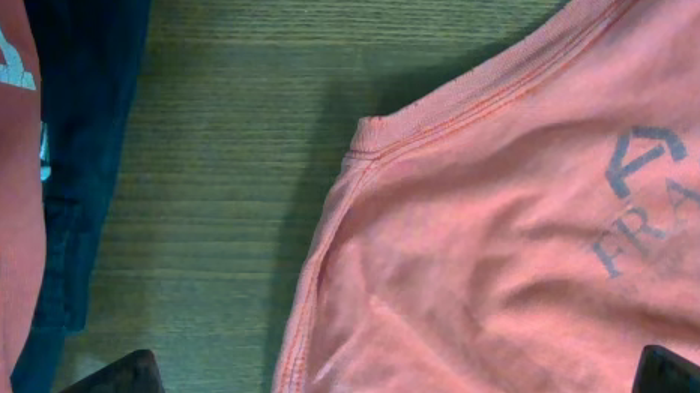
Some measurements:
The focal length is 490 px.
[request] Depth to the spot at 329,8, please. Answer in centimetres. Round it.
[reply] 22 centimeters, roughly.
[request] From where the camera stands, is the spot at 5,282 or the spot at 433,297 closer?
[reply] The spot at 5,282 is in front.
[request] Along the viewing direction, how far away is the spot at 649,80? Answer in centimetres. Round it.
[reply] Roughly 22 centimeters.
[request] Tell me the distance between the spot at 5,282 and the spot at 649,80. Answer in centimetres. Round it.
[reply] 27 centimeters or so.
[request] From this vantage point, how far off is the spot at 159,324? Answer in centimetres. Round it.
[reply] Somewhere near 22 centimeters.
